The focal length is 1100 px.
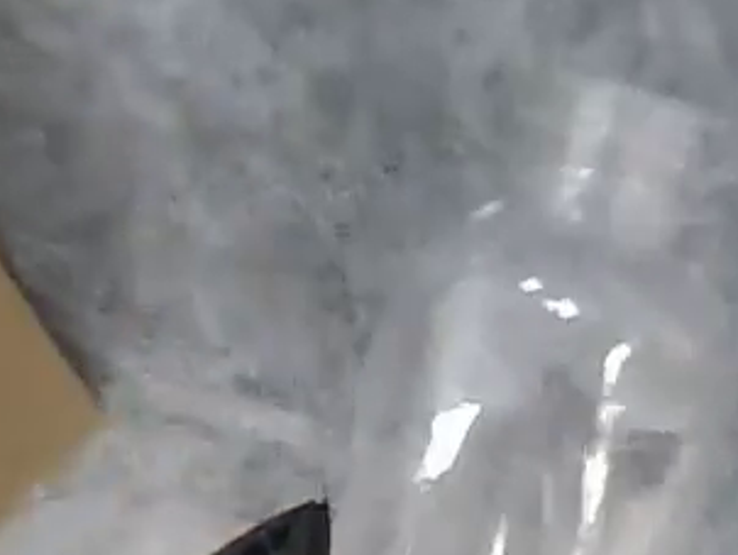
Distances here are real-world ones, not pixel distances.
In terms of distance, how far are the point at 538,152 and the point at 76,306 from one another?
0.07m

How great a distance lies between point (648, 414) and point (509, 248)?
3.0 centimetres

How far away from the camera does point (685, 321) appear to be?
145mm

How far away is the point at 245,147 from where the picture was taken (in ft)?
0.49

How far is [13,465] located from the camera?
0.14 metres

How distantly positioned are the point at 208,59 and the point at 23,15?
0.081 feet

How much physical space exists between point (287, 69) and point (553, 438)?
61 millimetres

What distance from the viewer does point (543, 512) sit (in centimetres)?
15.3

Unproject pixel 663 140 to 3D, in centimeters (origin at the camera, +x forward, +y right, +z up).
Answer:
(14.1, 3.8, 1.8)

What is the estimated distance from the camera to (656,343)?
146mm

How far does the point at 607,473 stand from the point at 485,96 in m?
0.05

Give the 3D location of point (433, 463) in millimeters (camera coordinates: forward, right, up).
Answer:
(154, 9, -26)

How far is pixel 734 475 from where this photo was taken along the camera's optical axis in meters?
0.15

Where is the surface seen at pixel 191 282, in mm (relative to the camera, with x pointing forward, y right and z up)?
(154, -24, -1)

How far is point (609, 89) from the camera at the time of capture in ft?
0.46

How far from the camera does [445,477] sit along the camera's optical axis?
154 millimetres

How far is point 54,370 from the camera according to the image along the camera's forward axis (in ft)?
0.51

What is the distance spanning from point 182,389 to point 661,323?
0.220ft
